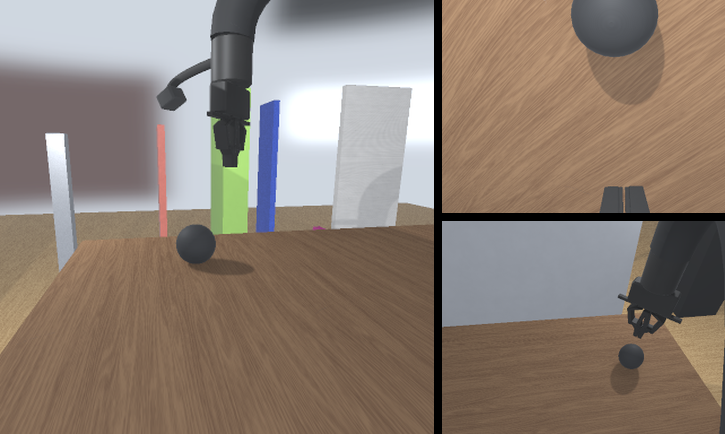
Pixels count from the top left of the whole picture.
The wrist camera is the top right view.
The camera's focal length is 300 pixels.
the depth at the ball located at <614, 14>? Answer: 0.186 m
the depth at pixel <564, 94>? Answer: 0.299 m
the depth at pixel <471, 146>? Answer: 0.356 m
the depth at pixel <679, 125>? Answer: 0.297 m
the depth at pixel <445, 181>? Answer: 0.403 m
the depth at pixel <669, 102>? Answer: 0.285 m
